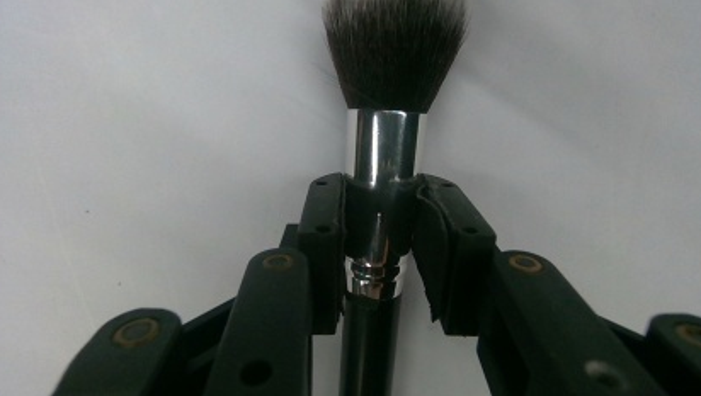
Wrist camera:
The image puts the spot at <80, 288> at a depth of 0.13 meters.
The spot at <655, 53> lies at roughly 0.10 meters from the camera.
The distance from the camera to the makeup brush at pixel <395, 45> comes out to 0.08 meters.
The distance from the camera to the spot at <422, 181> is 0.09 meters.
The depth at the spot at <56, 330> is 0.13 meters.
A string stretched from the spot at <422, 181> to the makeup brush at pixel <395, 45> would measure 0.03 meters.
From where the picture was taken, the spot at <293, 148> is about 0.11 meters away.
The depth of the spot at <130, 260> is 0.12 meters.
